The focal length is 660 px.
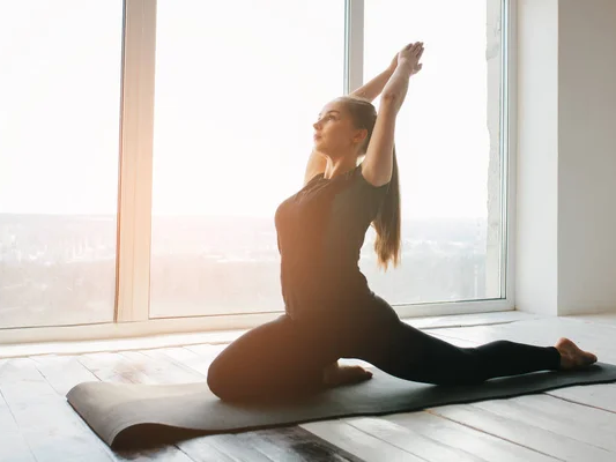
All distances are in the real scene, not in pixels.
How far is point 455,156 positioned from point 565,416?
2399 millimetres

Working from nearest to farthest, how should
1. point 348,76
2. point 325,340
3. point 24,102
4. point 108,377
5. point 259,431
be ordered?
point 259,431 < point 325,340 < point 108,377 < point 24,102 < point 348,76

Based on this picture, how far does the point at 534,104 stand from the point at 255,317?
2.12 meters

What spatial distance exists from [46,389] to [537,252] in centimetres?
292

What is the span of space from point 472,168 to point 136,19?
2117 millimetres

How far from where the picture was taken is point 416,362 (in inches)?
70.7

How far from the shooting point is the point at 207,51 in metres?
3.06

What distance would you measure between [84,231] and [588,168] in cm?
283

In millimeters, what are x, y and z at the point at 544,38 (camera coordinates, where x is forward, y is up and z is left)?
(3884, 1125, -1384)

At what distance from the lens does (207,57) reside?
306 cm

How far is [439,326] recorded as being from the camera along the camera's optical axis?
10.6 ft

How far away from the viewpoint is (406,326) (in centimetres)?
182

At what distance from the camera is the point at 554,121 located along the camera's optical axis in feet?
12.5

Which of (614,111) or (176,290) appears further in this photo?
(614,111)

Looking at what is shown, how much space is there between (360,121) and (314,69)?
159 cm

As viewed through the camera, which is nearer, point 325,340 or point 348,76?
point 325,340

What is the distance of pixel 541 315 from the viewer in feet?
12.3

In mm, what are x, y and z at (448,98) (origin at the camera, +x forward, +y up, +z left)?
(3858, 769, -819)

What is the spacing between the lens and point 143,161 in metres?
2.88

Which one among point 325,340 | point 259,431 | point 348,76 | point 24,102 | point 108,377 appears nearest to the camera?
point 259,431

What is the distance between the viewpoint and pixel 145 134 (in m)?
2.88

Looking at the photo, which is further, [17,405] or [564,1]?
[564,1]

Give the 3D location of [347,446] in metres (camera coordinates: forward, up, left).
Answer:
(1.40, -0.46, -0.08)
